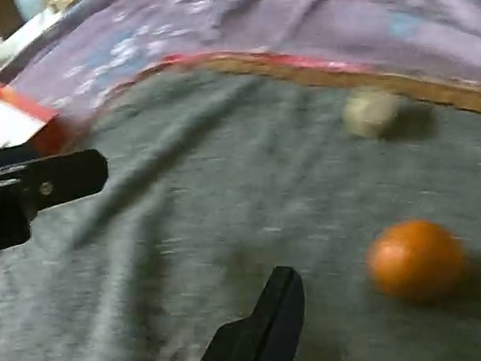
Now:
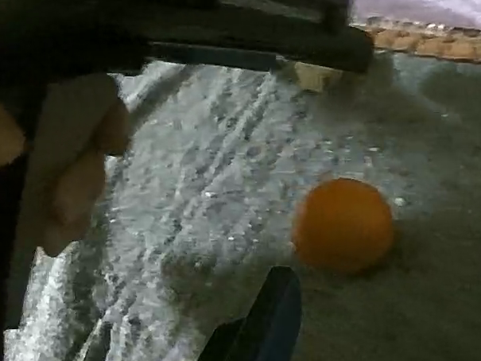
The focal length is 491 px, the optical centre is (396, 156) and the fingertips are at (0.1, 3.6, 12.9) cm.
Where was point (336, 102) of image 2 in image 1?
[389, 149]
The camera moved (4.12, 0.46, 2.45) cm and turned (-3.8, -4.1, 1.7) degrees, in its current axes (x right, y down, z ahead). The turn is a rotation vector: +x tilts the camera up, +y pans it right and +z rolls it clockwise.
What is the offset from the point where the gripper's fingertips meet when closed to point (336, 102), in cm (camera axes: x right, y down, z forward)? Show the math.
Match in image 1: (389, 149)
Lens distortion: small
Corrected for the turn = (389, 149) rotated by (3.8, 4.1, -1.7) degrees = (424, 116)
Parallax in x = 424 - 336 = 88 px
Pixels from centre = 424 - 396 = 28 px
Depth = (focal length · move right - pixels from centre · move ahead) / parallax = (491 · 4.12 - 28 · 2.45) / 88 = (2022.92 - 68.6) / 88 = 1954.32 / 88 = 22.2 cm
Right of the camera = (x - centre x) · depth / focal length = (336 - 396) · 22.2 / 491 = -2.7 cm
Down from the camera = (y - centre y) · depth / focal length = (102 - 156) · 22.2 / 491 = -2.4 cm
From the fingertips = (right, down, depth) - fingertips = (-2.7, -2.4, 22.2) - (0.1, 3.6, 12.9) = (-2.8, -6.0, 9.3) cm
Would the fingertips close on that exact spot? no
